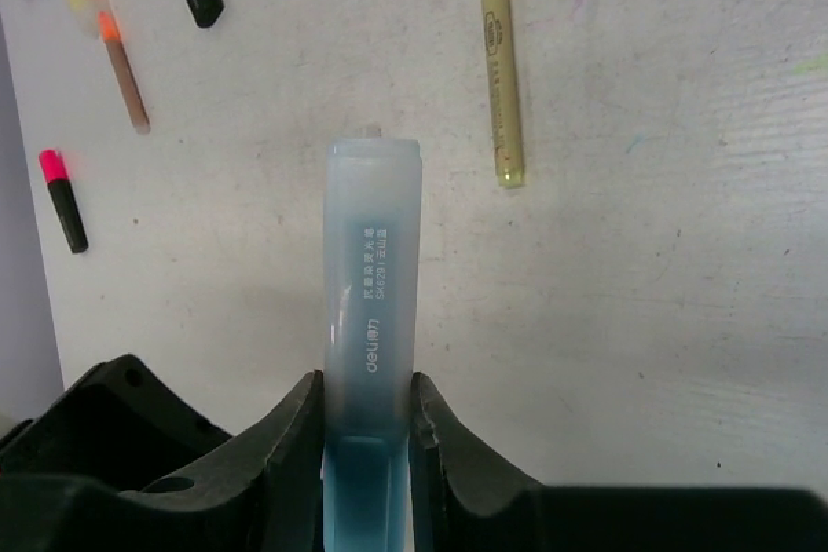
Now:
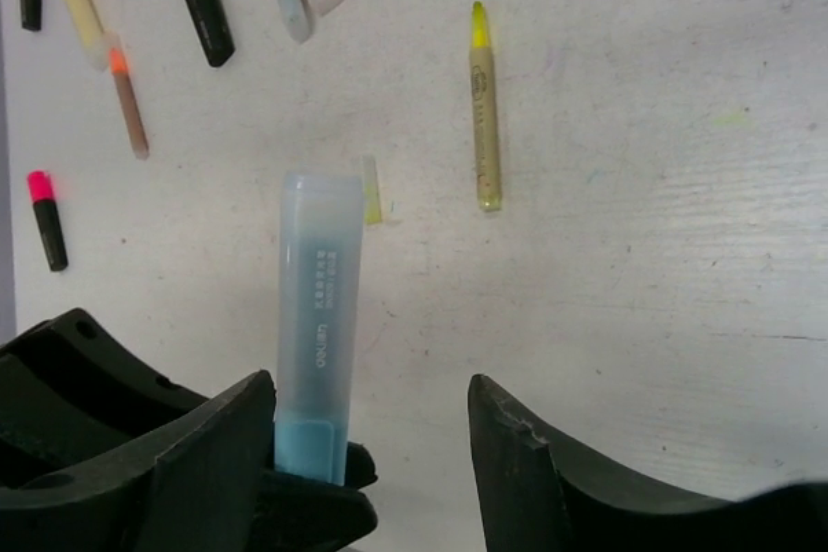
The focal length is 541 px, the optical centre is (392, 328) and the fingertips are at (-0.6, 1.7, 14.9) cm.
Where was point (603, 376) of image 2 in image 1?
[646, 381]
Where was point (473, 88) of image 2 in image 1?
[487, 40]
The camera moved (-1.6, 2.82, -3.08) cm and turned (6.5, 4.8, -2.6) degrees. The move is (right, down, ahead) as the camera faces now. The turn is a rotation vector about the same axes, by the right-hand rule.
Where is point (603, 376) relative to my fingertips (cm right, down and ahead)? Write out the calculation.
Match in image 1: (646, 381)
Lens distortion: small
With the camera's turn undone = (646, 381) rotated by (-6.5, -4.8, 2.6) degrees = (593, 451)
Shift in y = 451 - 376 = 75 px
Pixels from centre = 451 - 328 = 123 px
Depth = (focal length * move down - pixels from centre * move ahead) / shift = (541 * 2.82 - 123 * (-3.08)) / 75 = (1525.62 - (-378.84)) / 75 = 1904.46 / 75 = 25.4 cm
Right of the camera = (x - centre x) * depth / focal length = (603 - 392) * 25.4 / 541 = 9.9 cm
Down from the camera = (y - centre y) * depth / focal length = (376 - 328) * 25.4 / 541 = 2.3 cm
Offset = (right, down, depth) - fingertips = (9.9, 2.3, 25.4) - (-0.6, 1.7, 14.9) = (10.5, 0.6, 10.5) cm
Would the fingertips close on that exact spot? no
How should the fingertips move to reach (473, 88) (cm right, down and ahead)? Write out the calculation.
Match in image 1: (487, 40)
Lens distortion: small
With the camera's turn undone = (487, 40) rotated by (-6.5, -4.8, 2.6) degrees = (448, 121)
Shift in y = 121 - 88 = 33 px
Pixels from centre = 121 - 328 = -207 px
Depth = (focal length * move down - pixels from centre * move ahead) / shift = (541 * 2.82 - (-207) * (-3.08)) / 33 = (1525.62 - 637.56) / 33 = 888.06 / 33 = 26.9 cm
Right of the camera = (x - centre x) * depth / focal length = (473 - 392) * 26.9 / 541 = 4.0 cm
Down from the camera = (y - centre y) * depth / focal length = (88 - 328) * 26.9 / 541 = -11.9 cm
Offset = (right, down, depth) - fingertips = (4.0, -11.9, 26.9) - (-0.6, 1.7, 14.9) = (4.6, -13.6, 12.0) cm
Would the fingertips close on that exact spot? no
